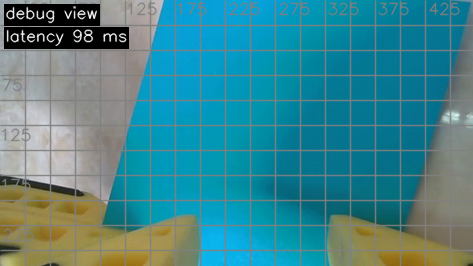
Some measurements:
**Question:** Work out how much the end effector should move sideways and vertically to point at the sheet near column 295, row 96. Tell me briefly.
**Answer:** Roughly 0.9 cm to the right and 3.4 cm up.

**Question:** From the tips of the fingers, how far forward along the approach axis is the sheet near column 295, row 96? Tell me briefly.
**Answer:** Around 2.0 cm forward.

